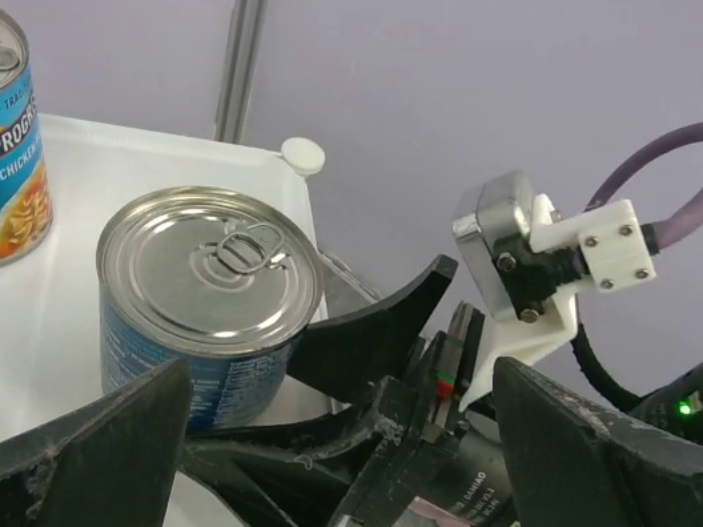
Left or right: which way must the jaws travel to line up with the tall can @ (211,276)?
left
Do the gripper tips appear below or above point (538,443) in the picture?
above
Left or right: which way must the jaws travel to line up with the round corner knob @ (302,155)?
left
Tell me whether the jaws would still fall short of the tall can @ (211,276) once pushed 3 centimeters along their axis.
yes
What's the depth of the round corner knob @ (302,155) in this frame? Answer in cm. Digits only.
40.7
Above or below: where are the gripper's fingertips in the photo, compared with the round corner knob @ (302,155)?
below
